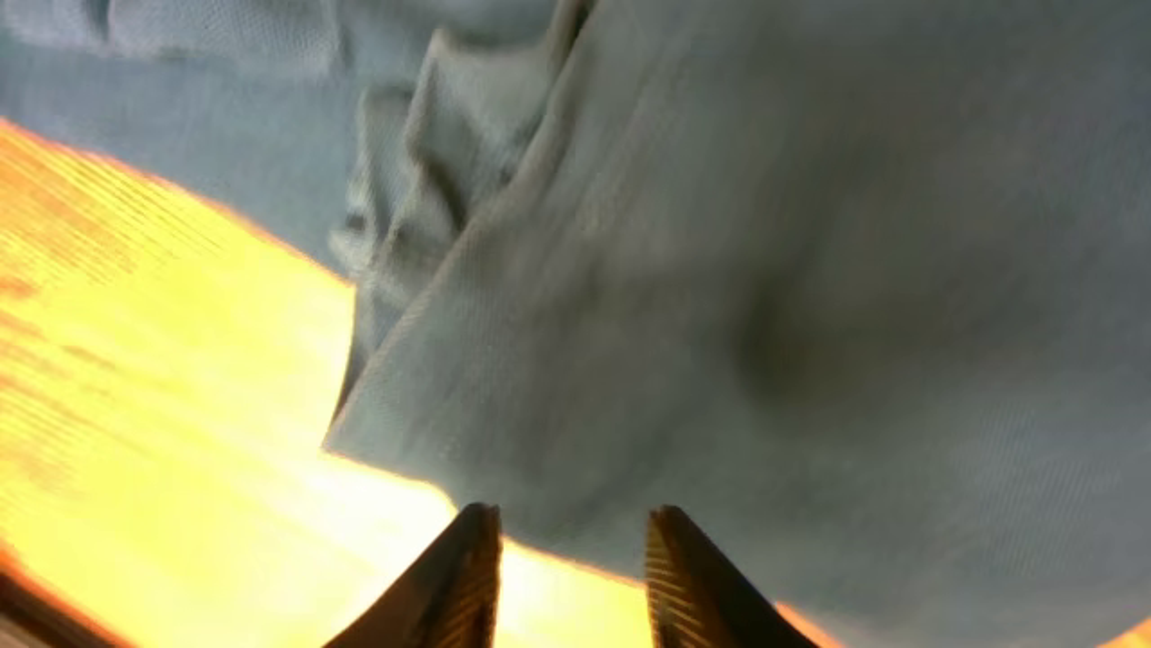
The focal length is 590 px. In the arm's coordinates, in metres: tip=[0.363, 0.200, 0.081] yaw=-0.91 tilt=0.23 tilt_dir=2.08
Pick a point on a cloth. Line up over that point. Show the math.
Cloth: pixel (761, 297)
Going straight down, the gripper lands at: (634, 340)
Gap right in the picture ≈ 0.034 m
Gap up in the picture ≈ 0.014 m
Picture right, in the arm's axes = (cos(yaw), sin(yaw)) = (cos(-0.91), sin(-0.91)) = (0.614, -0.790)
Picture up, in the arm's axes = (-sin(yaw), cos(yaw)) = (0.790, 0.614)
Move = gap right * picture right + gap up * picture up = 0.034 * (0.614, -0.790) + 0.014 * (0.790, 0.614) = (0.032, -0.018) m
Target = tip + move = (0.363, 0.200) + (0.032, -0.018) = (0.395, 0.182) m
Length of the move = sqrt(0.032^2 + (-0.018)^2) = 0.037 m
Already lined up (within 0.02 m)? 0.037 >= 0.02, so no
